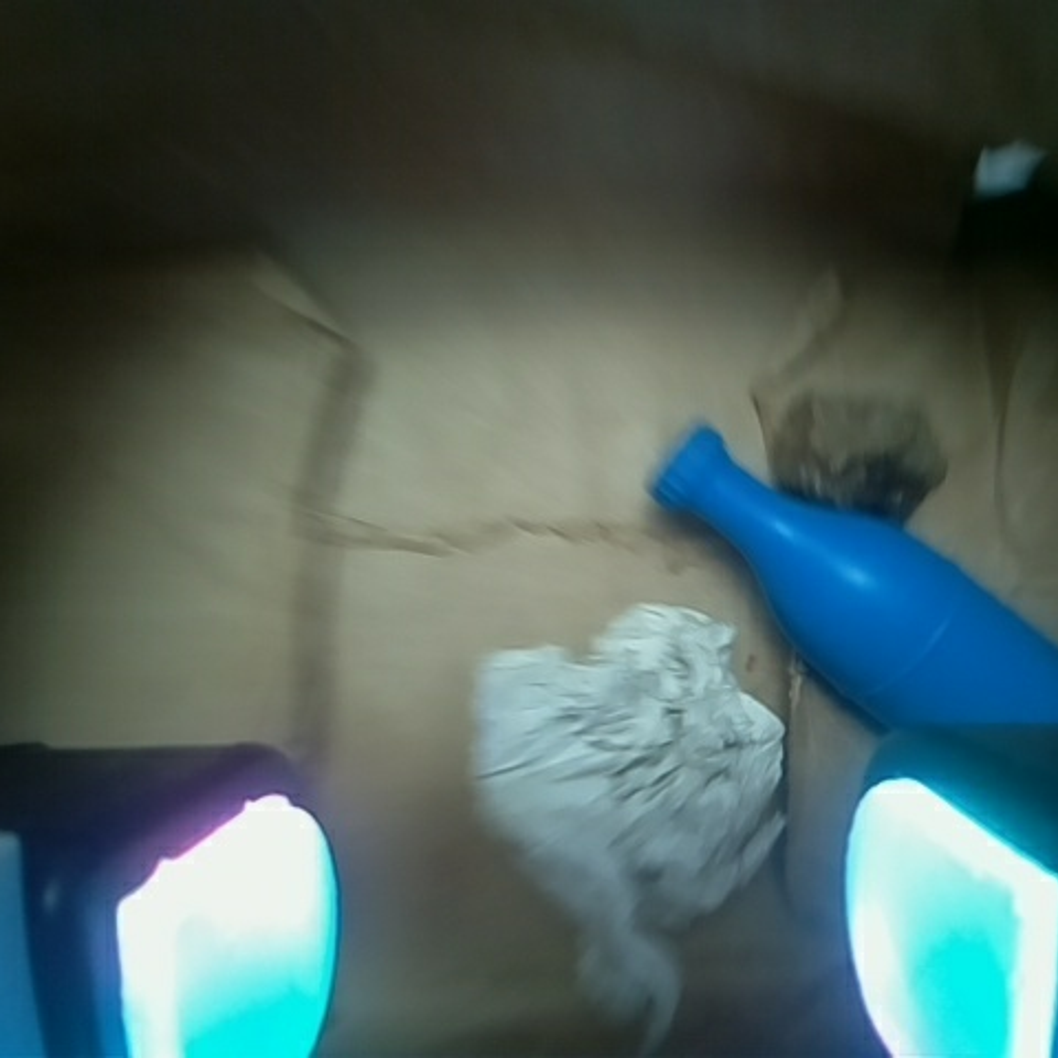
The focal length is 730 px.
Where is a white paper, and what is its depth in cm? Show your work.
Location: (627, 765)
Opposite edges: (531, 872), (781, 741)
Apparent span = sqrt((781 - 531)^2 + (872 - 741)^2) = 282 px
Actual span: about 6.0 cm
Depth = focal length * actual span / apparent span = 730 * 6.0 / 282 = 15.5 cm
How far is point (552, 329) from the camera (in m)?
0.162
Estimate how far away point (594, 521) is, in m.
0.159
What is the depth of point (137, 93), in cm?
12.2
